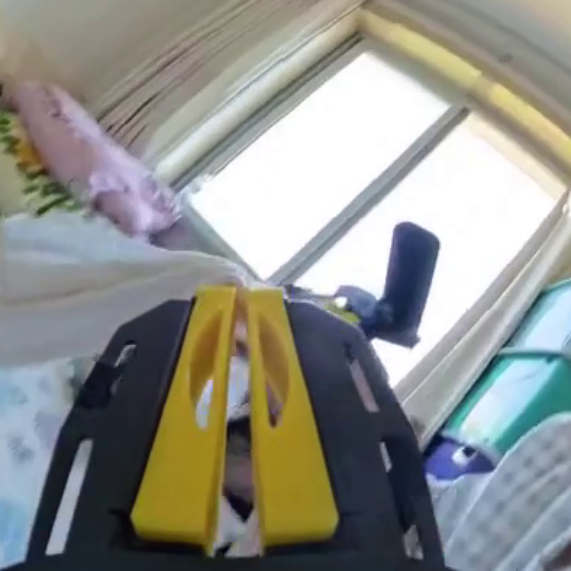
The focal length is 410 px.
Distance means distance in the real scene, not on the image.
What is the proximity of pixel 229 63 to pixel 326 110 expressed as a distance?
1.695ft

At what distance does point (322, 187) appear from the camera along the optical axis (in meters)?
1.760

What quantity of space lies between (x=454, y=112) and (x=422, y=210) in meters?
0.523

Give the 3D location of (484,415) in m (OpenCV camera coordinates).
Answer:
(0.503, 0.321, 0.928)

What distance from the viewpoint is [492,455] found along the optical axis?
0.726 m

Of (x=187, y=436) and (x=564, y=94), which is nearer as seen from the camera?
(x=187, y=436)

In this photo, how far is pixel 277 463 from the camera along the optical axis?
72 mm

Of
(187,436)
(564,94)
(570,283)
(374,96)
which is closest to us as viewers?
(187,436)

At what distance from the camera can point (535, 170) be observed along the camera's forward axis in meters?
1.620

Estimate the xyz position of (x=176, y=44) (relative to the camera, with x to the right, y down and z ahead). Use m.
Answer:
(-0.512, -1.180, 1.726)

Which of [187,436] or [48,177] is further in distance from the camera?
[48,177]

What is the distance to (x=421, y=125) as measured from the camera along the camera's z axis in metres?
1.767

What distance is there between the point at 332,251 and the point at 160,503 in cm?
166.0

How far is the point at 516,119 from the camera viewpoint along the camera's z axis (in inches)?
63.10

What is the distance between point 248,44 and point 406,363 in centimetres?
154.7

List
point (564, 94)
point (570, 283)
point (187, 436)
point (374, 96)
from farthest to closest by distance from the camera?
point (374, 96)
point (564, 94)
point (570, 283)
point (187, 436)

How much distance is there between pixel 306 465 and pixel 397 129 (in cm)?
194.1

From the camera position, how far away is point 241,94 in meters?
1.705

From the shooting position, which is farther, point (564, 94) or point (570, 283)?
point (564, 94)

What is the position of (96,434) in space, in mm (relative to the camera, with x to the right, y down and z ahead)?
(-37, 30, 72)

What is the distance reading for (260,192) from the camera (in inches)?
70.81

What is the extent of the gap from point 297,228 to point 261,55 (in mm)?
806

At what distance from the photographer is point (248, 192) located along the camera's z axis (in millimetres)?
1807
